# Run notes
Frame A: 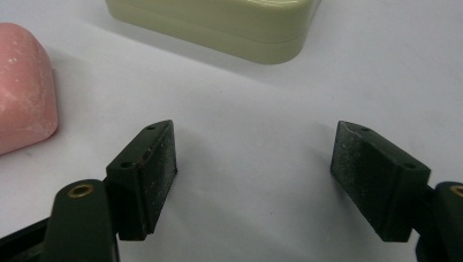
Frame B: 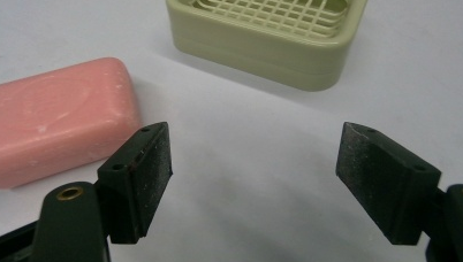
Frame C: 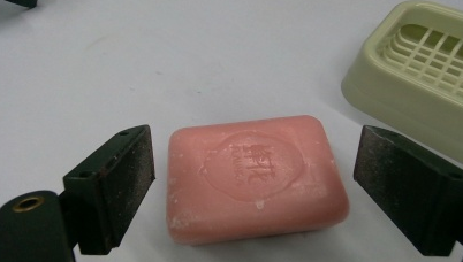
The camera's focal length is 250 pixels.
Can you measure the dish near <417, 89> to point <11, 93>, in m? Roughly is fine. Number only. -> 0.26
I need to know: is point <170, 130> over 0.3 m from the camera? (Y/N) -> N
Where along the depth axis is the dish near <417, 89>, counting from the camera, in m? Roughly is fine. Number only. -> 0.13
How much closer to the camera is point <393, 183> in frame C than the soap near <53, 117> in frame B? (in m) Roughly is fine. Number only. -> 0.04
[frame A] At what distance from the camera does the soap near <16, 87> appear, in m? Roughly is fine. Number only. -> 0.09
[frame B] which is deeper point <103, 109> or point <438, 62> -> point <438, 62>
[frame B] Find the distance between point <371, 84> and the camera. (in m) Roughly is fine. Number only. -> 0.16
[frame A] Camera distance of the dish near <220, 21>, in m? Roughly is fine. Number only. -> 0.12
